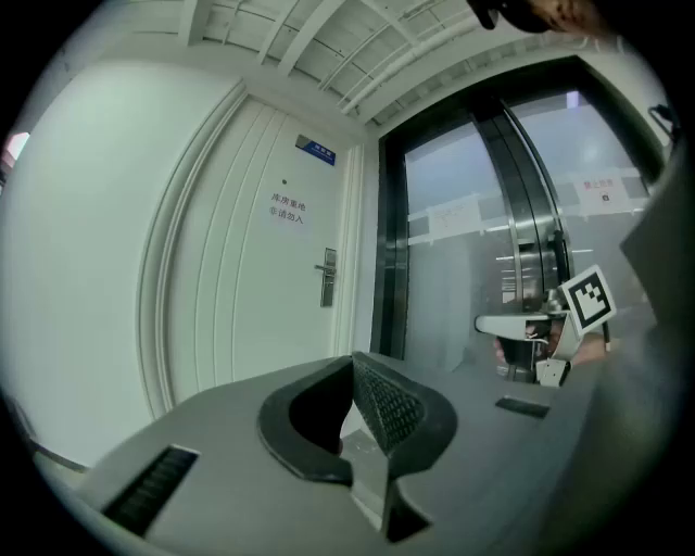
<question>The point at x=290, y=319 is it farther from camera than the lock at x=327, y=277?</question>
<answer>No</answer>
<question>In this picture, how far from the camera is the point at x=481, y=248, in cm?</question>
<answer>Roughly 78.3cm</answer>
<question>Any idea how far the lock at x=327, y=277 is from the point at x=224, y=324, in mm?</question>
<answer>Roughly 574mm</answer>
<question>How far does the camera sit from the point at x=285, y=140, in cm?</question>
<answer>Roughly 80.0cm</answer>
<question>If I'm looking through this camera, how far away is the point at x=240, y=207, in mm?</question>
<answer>Roughly 651mm</answer>
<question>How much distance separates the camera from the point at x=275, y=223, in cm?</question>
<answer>Roughly 76.2cm</answer>
